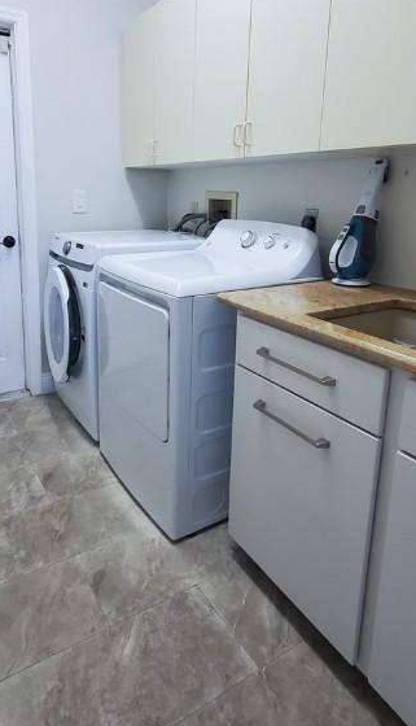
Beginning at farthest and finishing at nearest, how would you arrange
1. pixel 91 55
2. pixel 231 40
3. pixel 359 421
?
pixel 91 55 > pixel 231 40 > pixel 359 421

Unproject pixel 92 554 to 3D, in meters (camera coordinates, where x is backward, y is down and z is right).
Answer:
(-1.72, 0.67, -0.41)

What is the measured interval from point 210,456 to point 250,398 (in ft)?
1.27

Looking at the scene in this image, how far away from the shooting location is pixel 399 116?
4.07ft

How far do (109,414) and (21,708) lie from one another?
1088mm

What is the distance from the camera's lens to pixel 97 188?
2808mm

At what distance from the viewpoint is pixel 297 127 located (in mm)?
1558

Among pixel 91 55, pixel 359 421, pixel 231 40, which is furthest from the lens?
pixel 91 55

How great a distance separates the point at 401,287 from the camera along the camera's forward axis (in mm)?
1684

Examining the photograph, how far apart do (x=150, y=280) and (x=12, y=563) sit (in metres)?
1.07

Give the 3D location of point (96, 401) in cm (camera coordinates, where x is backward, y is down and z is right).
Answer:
(-227, 18, -53)

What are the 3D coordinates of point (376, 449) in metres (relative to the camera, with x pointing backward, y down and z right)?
(-1.07, 0.19, 0.37)

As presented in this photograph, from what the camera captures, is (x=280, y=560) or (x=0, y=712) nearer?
(x=0, y=712)

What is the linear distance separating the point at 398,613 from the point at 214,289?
99 centimetres

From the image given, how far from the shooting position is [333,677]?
4.35 ft

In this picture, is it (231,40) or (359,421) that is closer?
(359,421)

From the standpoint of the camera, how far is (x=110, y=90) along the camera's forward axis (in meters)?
2.69

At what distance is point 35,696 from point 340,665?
2.61 feet

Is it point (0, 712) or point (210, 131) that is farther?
point (210, 131)

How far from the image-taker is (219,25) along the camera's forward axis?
72.2 inches

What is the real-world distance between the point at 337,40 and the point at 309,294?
755mm

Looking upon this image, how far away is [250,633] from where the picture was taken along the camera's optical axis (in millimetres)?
1445

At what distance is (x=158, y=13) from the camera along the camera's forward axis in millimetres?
2228
